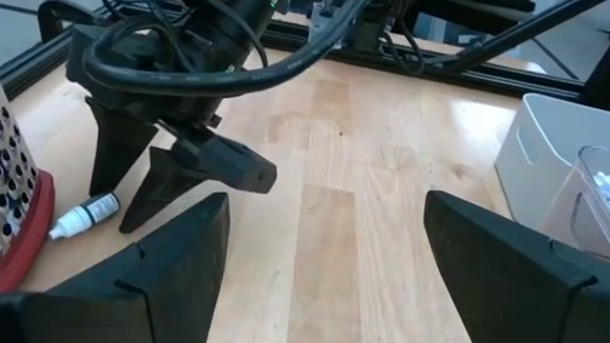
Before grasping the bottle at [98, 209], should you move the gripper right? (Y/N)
N
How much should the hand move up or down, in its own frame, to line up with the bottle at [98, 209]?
The up/down offset of the bottle at [98, 209] from the tool axis, in gripper coordinates, is 90 mm down.
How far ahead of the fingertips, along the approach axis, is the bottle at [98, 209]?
Only counting the approach direction, the bottle at [98, 209] is forward of the fingertip plane by 150 mm.
